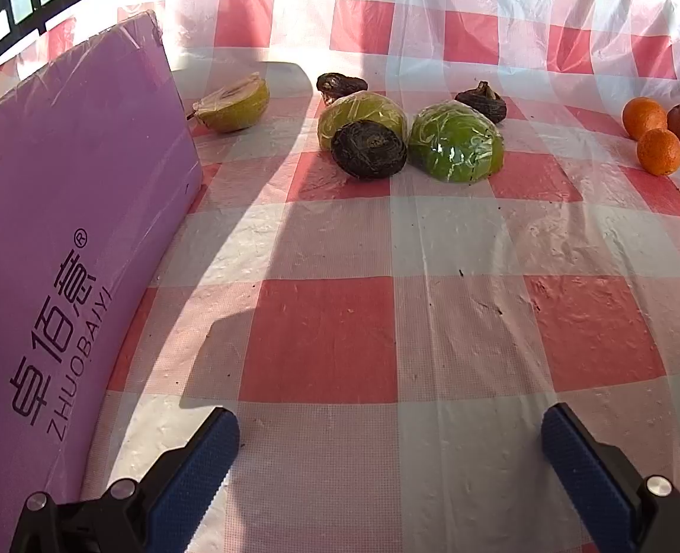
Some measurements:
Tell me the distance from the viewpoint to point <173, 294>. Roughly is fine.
about 6 inches
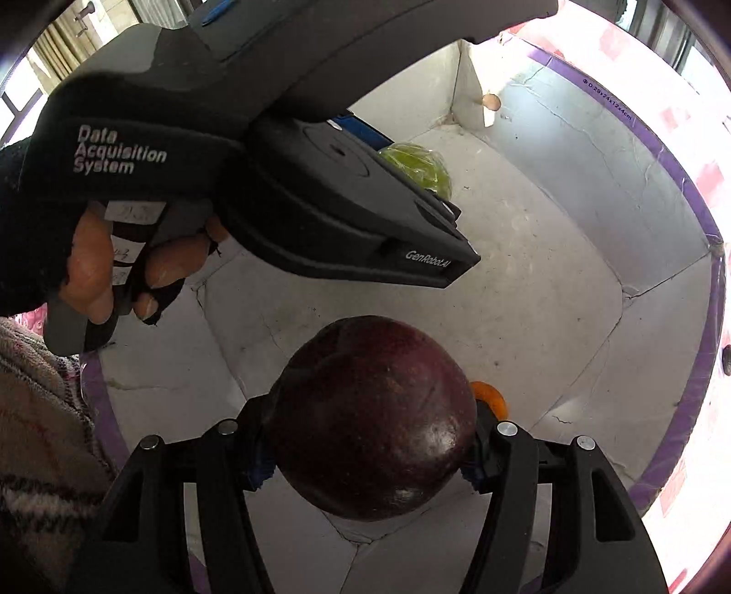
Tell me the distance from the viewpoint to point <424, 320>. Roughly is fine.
about 7 inches
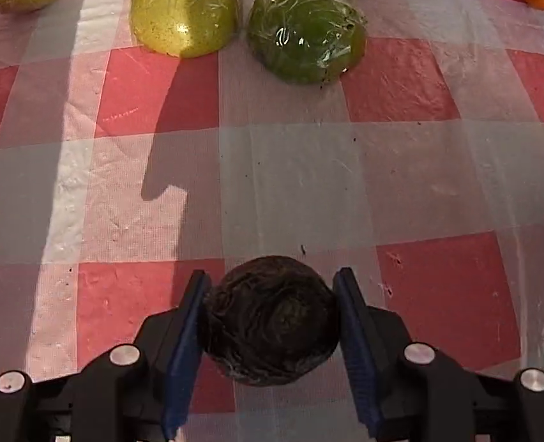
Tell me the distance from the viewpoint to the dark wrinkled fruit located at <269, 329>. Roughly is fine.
about 4 inches
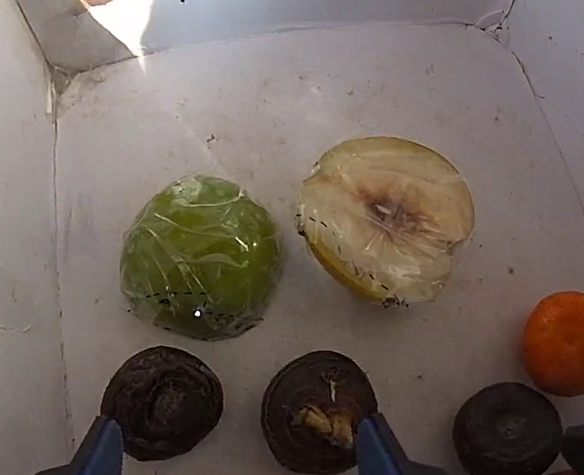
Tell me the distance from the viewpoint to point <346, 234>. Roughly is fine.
about 6 inches
